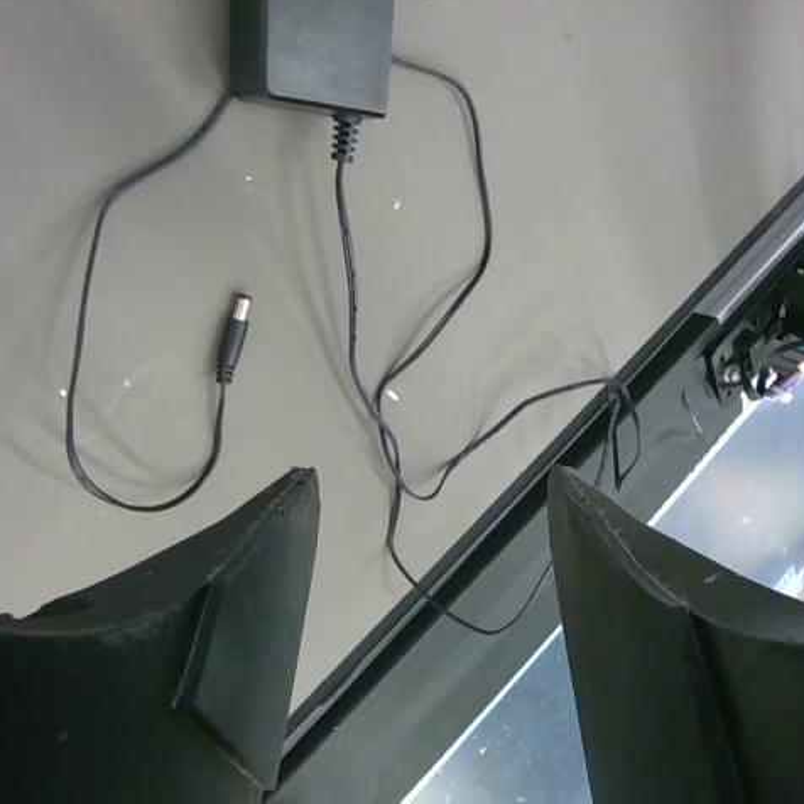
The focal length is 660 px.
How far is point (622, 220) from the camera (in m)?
0.372
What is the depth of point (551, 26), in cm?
29.2
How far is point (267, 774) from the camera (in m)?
0.106
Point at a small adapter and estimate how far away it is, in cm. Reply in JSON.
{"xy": [308, 51], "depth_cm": 20.0}
